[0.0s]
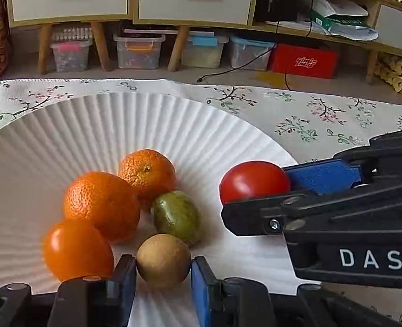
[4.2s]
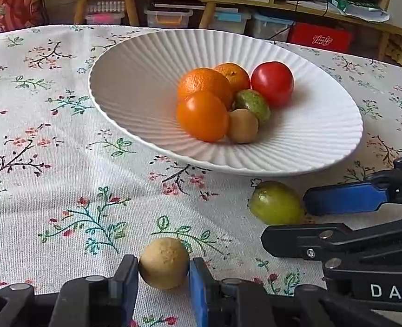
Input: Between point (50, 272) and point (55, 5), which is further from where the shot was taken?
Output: Point (55, 5) is further away.
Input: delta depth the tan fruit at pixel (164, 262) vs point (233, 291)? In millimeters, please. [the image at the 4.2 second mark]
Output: Close to 43 millimetres.
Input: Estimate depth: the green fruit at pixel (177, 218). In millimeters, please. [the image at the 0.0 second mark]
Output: Depth: 186 millimetres.
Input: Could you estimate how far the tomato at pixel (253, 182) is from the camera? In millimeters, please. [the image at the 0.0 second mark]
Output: It's about 172 millimetres away.
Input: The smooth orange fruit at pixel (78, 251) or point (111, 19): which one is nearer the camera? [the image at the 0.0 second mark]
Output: The smooth orange fruit at pixel (78, 251).
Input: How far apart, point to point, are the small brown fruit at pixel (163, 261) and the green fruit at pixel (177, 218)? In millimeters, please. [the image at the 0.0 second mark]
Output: I'd say 42 millimetres.
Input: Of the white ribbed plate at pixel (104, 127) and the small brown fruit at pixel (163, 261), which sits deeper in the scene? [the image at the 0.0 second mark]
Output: The more distant is the white ribbed plate.
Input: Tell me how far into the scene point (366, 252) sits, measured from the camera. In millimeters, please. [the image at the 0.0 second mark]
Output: Around 85 millimetres.
